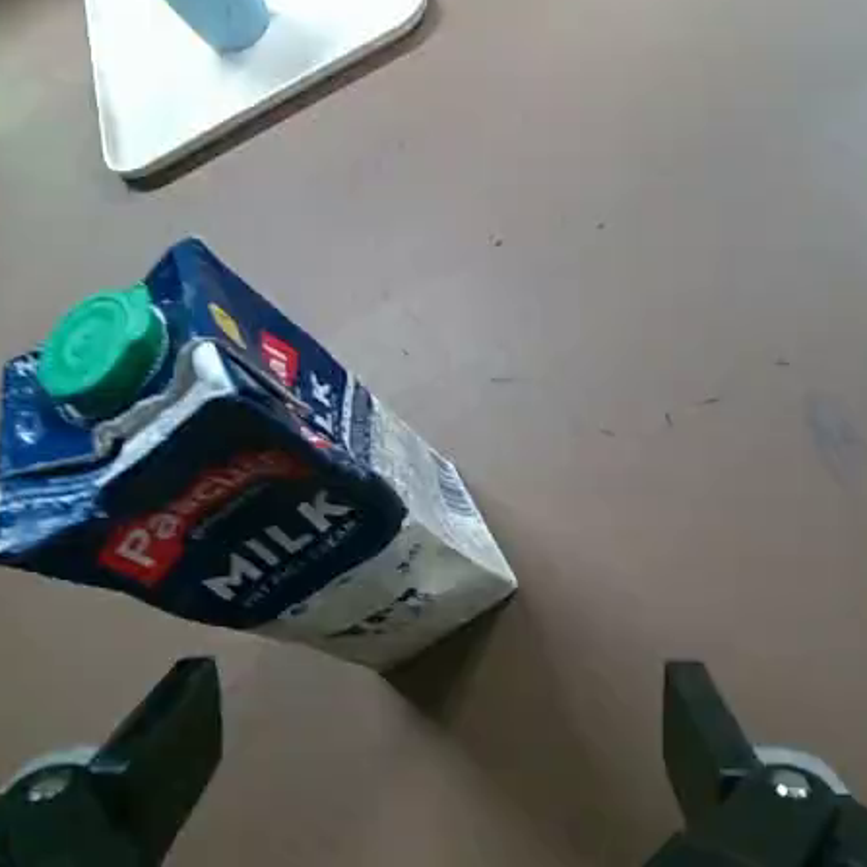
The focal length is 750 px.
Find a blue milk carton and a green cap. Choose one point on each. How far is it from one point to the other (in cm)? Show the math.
Blue milk carton: pixel (196, 464), depth ≈ 16.8 cm
Green cap: pixel (105, 348), depth ≈ 18.2 cm
Difference in the image plane ≈ 3.9 cm
Depth difference = 18.2 - 16.8 = 1.4 cm
Distance = √(difference in the image plane² + depth difference²) = √(3.9² + 1.4²) = 4.1 cm
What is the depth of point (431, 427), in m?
0.38
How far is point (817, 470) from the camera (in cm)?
31.0
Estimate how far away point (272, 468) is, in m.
0.18
